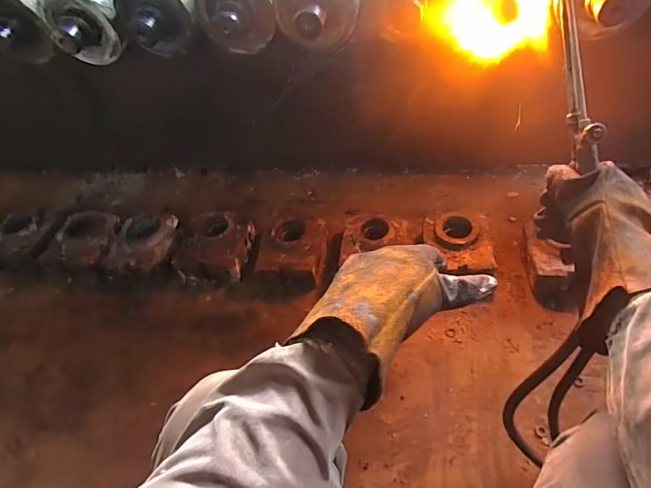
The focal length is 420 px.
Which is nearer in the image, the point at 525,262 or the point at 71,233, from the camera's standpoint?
the point at 525,262

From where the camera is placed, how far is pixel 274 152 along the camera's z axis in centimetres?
126.7

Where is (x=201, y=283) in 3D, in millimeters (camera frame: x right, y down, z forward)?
(-293, 96, 1026)

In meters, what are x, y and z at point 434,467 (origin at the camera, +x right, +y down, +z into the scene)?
(0.201, 0.408, 0.752)

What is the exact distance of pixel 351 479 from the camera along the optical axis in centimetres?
76.2

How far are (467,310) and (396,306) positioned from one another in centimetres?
62.0

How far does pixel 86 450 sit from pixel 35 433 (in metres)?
0.101

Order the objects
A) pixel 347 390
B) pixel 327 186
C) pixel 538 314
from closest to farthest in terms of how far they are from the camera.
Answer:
1. pixel 347 390
2. pixel 538 314
3. pixel 327 186

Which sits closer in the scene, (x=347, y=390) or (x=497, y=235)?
(x=347, y=390)

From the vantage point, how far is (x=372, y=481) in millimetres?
756

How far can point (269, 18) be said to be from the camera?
806 mm

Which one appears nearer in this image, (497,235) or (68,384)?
(68,384)

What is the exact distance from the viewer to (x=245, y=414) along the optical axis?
0.311 m

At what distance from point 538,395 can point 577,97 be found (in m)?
0.562

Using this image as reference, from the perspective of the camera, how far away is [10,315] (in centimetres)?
101.4

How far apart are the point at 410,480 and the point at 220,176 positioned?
0.935 metres

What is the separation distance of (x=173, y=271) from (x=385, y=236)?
507mm

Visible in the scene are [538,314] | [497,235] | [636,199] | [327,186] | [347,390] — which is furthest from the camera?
[327,186]

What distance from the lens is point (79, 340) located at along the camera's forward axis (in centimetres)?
98.4

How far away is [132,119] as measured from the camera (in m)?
1.269

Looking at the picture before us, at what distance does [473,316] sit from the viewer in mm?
900

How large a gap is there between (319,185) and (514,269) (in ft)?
1.869

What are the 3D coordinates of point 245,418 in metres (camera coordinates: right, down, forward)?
(-0.057, 0.126, 0.308)
